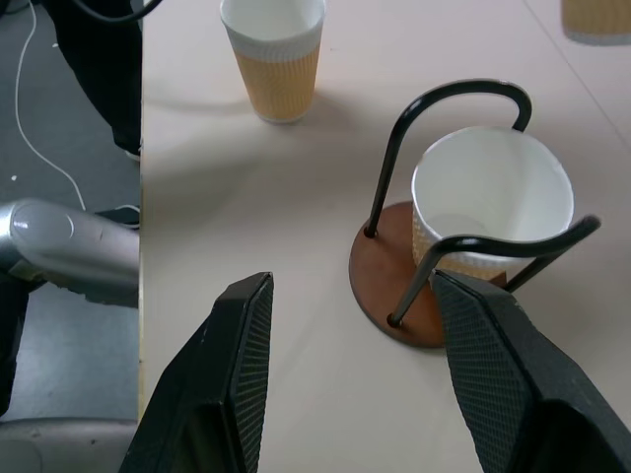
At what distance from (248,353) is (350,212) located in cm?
23.1

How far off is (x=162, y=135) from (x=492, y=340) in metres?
0.31

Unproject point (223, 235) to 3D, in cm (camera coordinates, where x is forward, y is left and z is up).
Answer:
(28.3, 6.4, 0.1)

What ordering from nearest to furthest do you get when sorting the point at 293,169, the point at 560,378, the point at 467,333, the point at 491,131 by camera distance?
the point at 560,378, the point at 467,333, the point at 491,131, the point at 293,169

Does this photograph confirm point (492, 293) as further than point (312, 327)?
No

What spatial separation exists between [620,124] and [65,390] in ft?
3.73

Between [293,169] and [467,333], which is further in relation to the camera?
[293,169]

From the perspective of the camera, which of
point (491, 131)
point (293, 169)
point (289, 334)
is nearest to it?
point (491, 131)

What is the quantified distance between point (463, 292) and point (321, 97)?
0.29m

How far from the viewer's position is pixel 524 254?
13.7 cm

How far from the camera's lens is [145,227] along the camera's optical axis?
284 millimetres

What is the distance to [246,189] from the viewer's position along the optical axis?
0.30 m

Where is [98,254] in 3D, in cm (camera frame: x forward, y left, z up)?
(39.8, 22.0, -1.8)

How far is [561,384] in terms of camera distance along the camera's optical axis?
6.1 cm

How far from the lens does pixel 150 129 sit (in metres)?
0.32

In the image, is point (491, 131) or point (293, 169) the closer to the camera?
point (491, 131)

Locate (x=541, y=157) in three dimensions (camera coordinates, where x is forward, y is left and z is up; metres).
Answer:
(0.191, -0.115, 0.040)

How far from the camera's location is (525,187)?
0.21 meters

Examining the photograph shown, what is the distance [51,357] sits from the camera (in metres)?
0.95

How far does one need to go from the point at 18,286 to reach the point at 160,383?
1.274ft

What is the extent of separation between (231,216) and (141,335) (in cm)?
10.2

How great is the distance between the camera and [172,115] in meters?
0.33

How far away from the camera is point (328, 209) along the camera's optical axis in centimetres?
29.5
